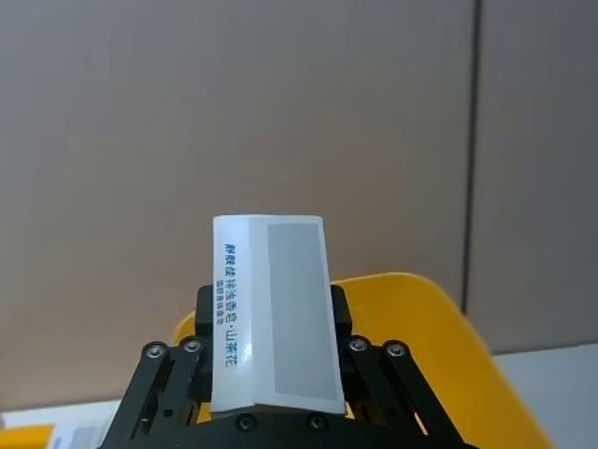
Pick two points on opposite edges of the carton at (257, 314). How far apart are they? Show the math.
Actual span ≈ 3.4 cm
Opposite edges: (213, 314), (332, 314)
Span in pixels = 332 − 213 = 119 px
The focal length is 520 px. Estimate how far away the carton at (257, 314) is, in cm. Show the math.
Depth = focal length × actual span ÷ span in pixels = 520 × 3.4 ÷ 119 = 14.9 cm
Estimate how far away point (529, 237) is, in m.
0.41
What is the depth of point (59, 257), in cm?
41.9
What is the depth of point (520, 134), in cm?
36.4
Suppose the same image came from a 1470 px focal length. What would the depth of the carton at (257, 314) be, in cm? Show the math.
Depth = focal length × actual span ÷ span in pixels = 1470 × 3.4 ÷ 119 = 42.0 cm
